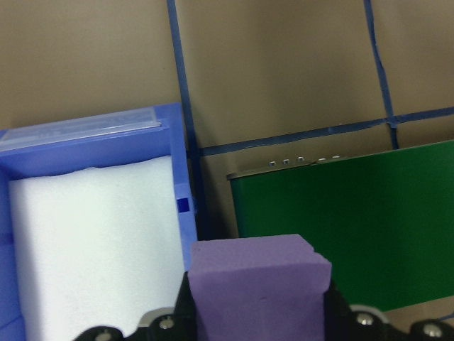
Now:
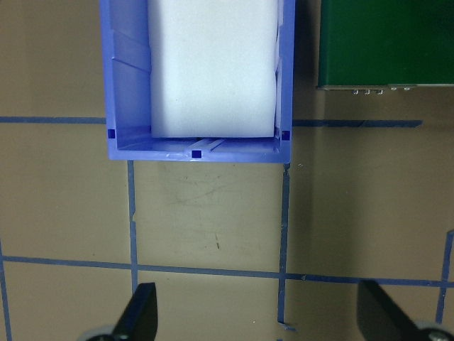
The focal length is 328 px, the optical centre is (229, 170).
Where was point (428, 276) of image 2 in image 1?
out of view
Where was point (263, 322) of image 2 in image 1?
out of view
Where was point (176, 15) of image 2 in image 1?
[57, 270]
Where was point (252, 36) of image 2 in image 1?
[163, 277]
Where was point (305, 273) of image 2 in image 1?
out of view
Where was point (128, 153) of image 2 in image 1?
out of view
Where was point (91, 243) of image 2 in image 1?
out of view
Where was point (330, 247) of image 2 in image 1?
out of view
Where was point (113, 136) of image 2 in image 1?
out of view
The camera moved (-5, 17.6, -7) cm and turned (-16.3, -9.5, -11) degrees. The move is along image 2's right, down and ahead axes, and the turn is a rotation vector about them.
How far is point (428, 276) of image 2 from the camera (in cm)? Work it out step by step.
Match in image 1: out of view, so can't triangulate
Depth by eye: about 48.3 cm
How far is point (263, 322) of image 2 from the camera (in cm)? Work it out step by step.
Match in image 1: out of view, so can't triangulate
Depth by eye: about 52.6 cm
